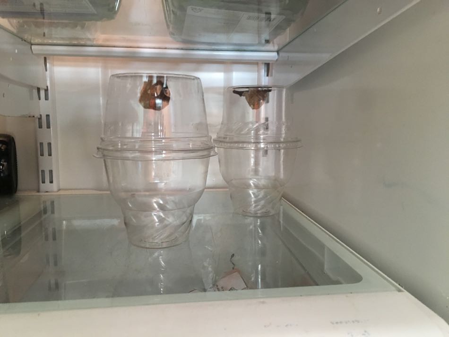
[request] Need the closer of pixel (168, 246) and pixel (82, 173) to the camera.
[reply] pixel (168, 246)
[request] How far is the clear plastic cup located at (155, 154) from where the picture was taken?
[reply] 42.7 centimeters
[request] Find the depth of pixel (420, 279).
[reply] 34.9 centimeters
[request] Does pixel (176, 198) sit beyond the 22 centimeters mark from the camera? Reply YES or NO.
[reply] YES
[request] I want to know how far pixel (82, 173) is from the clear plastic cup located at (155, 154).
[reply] 19.3 centimeters
